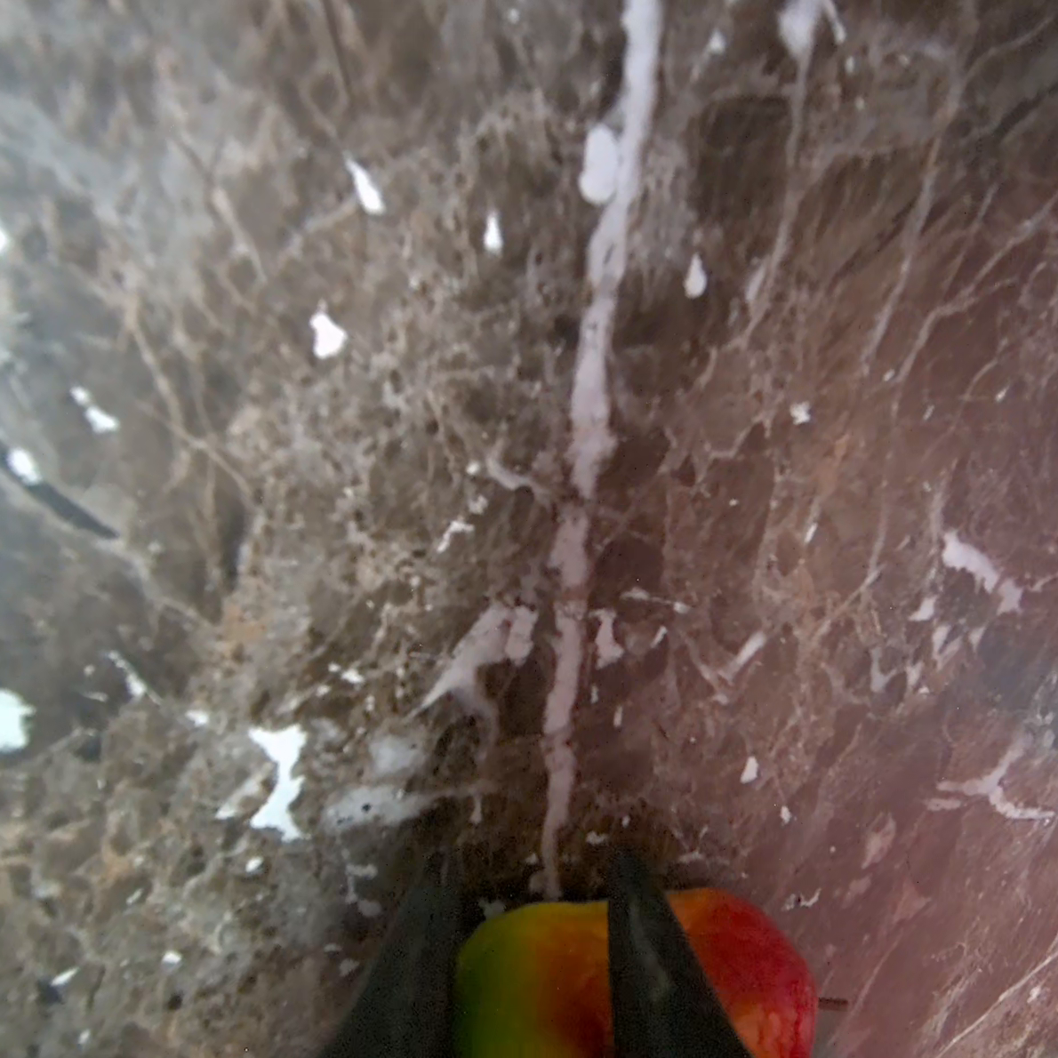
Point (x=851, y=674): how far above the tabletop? About 0.0 inches.
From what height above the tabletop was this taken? About 3.2 inches.
